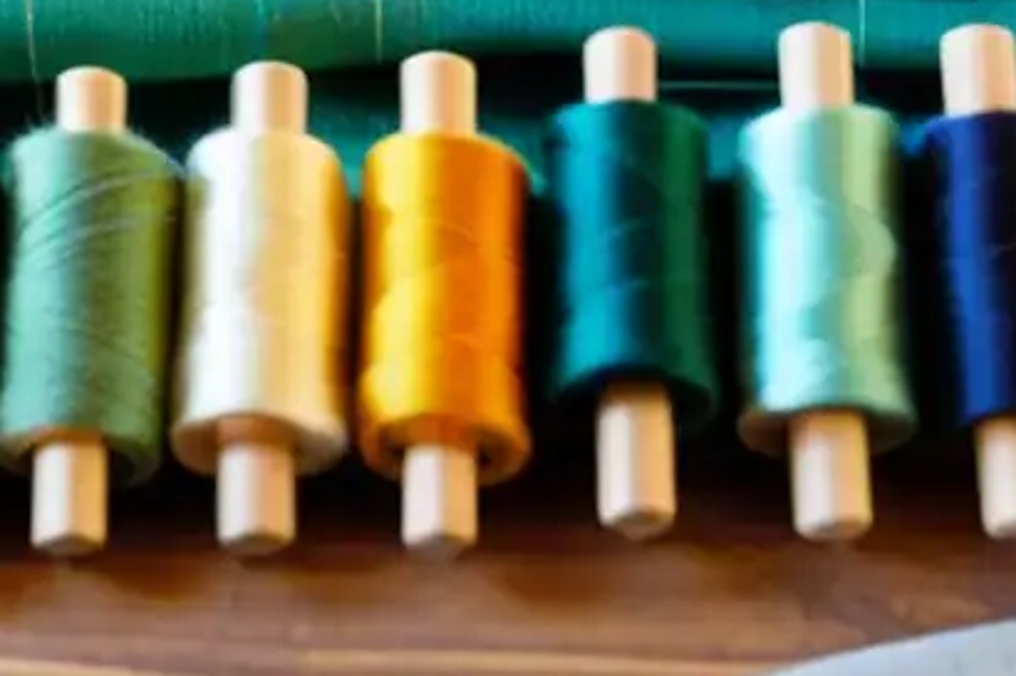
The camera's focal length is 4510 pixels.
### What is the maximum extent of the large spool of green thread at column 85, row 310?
approximately 0.087 m

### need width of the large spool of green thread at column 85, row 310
approximately 0.030 m

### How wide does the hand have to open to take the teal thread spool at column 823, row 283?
approximately 0.027 m

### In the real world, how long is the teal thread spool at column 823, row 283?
approximately 0.093 m

